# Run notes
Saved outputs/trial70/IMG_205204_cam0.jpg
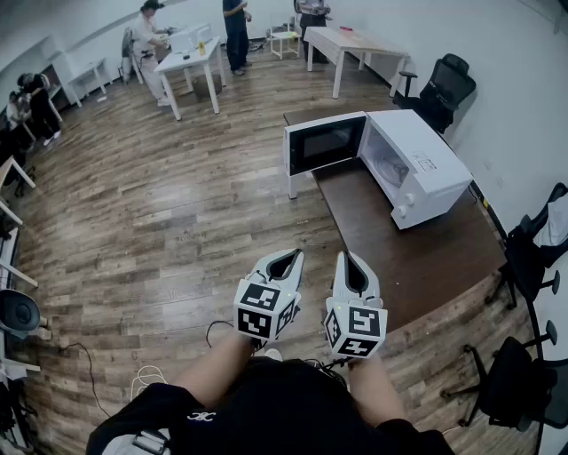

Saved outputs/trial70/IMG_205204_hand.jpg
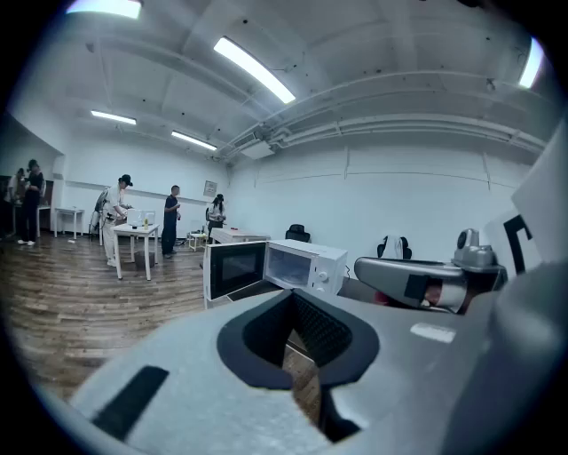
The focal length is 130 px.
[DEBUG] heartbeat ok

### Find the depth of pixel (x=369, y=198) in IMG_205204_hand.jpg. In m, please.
1.93 m

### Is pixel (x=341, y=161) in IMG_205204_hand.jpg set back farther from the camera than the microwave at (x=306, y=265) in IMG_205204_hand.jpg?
Yep

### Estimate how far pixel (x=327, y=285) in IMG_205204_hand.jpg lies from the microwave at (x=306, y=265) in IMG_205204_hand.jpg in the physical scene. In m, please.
0.29 m

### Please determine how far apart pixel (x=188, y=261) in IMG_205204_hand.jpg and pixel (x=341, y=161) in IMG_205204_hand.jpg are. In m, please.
3.73 m

